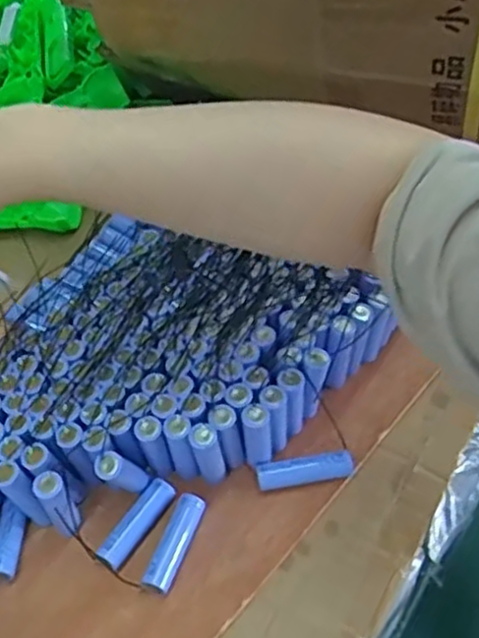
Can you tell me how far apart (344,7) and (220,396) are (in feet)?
1.06

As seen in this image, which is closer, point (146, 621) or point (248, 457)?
point (146, 621)

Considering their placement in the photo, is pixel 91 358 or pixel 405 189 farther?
pixel 91 358

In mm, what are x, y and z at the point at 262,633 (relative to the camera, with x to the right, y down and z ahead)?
(14, 193, 440)

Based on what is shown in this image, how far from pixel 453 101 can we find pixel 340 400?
0.884 feet

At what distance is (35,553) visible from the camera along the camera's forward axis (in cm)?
47.2

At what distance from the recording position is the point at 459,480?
51.0 centimetres

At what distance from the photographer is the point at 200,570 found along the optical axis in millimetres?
460

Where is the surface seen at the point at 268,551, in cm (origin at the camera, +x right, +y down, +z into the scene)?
(1.9, 15.3, 47.4)

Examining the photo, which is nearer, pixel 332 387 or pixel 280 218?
pixel 280 218

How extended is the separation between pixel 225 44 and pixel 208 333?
28.4 cm

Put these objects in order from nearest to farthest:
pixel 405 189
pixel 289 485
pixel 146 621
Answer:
1. pixel 405 189
2. pixel 146 621
3. pixel 289 485

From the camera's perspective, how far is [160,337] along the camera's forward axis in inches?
20.07

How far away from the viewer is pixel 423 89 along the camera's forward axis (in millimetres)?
603

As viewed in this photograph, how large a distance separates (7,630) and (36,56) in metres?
0.65

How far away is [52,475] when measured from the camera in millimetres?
441

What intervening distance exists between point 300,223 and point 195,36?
32.0 centimetres

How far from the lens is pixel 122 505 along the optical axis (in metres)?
0.50

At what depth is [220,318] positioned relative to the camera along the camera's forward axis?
51.3cm

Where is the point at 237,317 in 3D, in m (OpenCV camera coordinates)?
(-0.002, -0.001, 0.515)

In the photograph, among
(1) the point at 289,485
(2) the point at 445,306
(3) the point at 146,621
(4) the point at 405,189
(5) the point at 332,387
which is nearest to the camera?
(2) the point at 445,306

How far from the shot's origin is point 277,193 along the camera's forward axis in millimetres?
390
